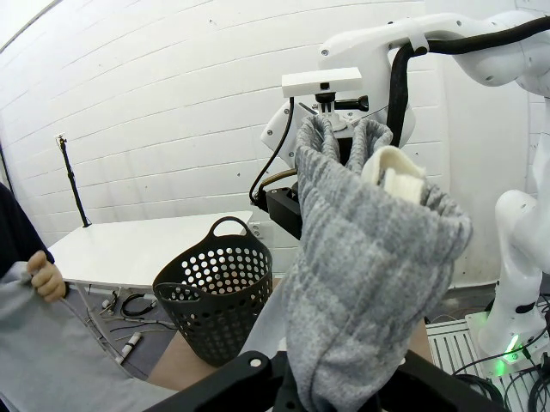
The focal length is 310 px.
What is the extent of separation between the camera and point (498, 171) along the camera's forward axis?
146.0cm

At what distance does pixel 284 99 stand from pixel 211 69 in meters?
0.45

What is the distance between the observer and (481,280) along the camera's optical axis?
173.9 cm

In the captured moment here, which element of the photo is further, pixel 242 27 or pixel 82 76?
pixel 82 76

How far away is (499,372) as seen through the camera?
53.4cm

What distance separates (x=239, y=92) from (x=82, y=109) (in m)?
1.19

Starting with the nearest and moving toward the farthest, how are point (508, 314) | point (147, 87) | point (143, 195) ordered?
point (508, 314) → point (147, 87) → point (143, 195)

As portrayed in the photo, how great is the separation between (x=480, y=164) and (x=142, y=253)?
1774 millimetres

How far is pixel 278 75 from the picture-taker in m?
1.55

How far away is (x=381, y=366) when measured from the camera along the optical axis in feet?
0.24

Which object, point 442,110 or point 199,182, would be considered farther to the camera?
point 199,182

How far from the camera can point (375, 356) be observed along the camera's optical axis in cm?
7.2

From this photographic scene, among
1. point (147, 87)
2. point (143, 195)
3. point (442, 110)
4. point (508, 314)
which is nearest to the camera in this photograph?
point (508, 314)

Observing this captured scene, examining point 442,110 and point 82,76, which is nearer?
point 442,110

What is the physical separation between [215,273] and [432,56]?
4.892ft

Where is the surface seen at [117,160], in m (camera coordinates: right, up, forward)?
(-1.066, 0.338, 1.921)

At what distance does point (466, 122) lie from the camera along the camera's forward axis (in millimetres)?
1415

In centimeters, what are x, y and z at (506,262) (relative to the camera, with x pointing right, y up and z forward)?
(51.3, -11.4, 54.4)

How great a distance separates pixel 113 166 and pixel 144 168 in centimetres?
26.9

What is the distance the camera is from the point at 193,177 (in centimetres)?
184.6

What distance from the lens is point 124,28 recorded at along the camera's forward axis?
5.161 ft

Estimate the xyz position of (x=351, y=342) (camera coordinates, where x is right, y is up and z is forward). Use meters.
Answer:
(0.020, -0.034, 0.073)

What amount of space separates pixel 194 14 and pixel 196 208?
1184 millimetres
